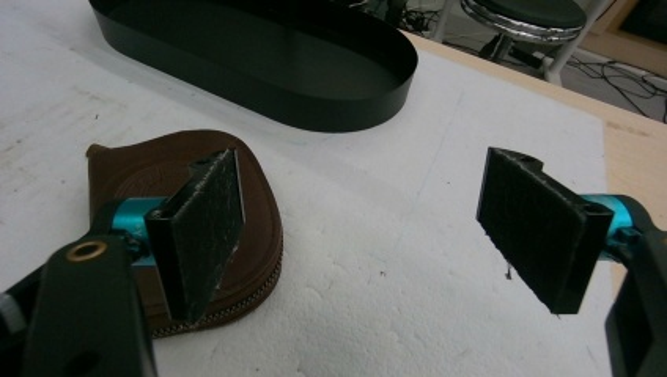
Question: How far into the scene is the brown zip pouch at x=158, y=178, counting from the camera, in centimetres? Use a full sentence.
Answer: The brown zip pouch at x=158, y=178 lies at roughly 17.1 centimetres from the camera.

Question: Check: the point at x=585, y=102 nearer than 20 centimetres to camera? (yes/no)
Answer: no

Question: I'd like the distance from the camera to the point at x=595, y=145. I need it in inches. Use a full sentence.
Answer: The estimated depth of the point at x=595, y=145 from the camera is 11.2 inches.

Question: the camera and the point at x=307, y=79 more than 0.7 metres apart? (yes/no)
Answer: no

